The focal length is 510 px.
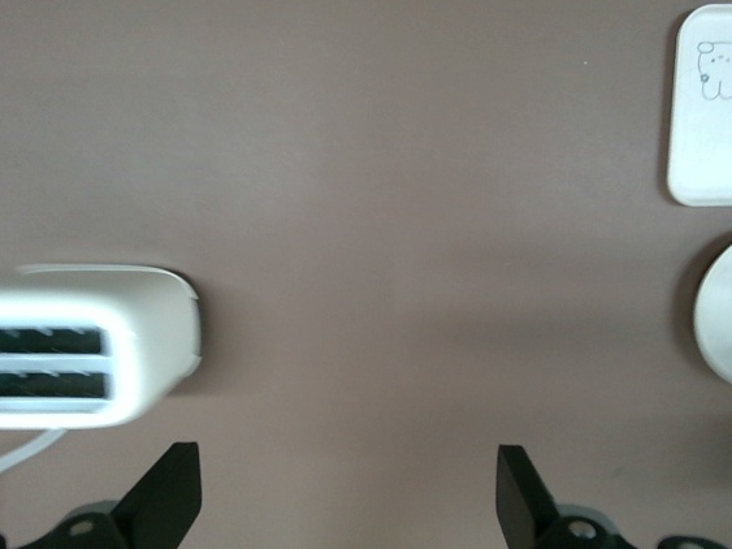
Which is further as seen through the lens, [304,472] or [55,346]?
[304,472]

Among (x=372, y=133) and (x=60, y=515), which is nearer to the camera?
(x=372, y=133)

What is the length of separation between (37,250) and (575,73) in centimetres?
66.0

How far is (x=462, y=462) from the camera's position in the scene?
64.0 cm

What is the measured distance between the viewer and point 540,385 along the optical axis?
2.052ft

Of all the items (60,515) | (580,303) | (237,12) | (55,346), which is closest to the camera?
(55,346)

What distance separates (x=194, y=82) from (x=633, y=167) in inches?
20.38

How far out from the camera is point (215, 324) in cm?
61.4

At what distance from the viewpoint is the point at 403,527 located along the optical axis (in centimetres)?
65.3

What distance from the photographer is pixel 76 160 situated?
0.586 m

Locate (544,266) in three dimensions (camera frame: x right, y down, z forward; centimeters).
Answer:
(21.6, -1.0, 60.4)

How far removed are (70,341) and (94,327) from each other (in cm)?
7.5

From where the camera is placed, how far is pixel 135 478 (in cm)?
64.3

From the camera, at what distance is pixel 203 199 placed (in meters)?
0.592

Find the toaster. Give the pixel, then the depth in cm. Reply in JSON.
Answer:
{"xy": [77, 362], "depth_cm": 49.7}

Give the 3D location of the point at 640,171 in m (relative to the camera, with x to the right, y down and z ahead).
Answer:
(0.325, -0.122, 0.587)

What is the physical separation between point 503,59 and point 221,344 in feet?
1.542

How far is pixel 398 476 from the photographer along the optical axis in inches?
25.30
